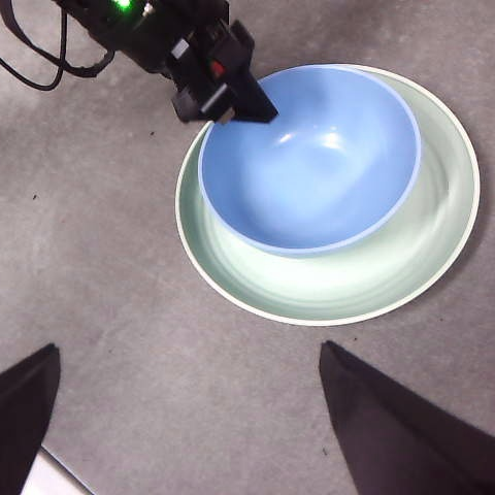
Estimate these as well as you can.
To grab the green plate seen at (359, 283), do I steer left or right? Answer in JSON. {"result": "right"}
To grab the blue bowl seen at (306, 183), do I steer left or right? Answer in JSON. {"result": "right"}
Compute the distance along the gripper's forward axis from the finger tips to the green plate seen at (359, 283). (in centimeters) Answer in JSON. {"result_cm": 17.5}
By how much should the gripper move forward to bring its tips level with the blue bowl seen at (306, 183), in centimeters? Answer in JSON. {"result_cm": 24.2}
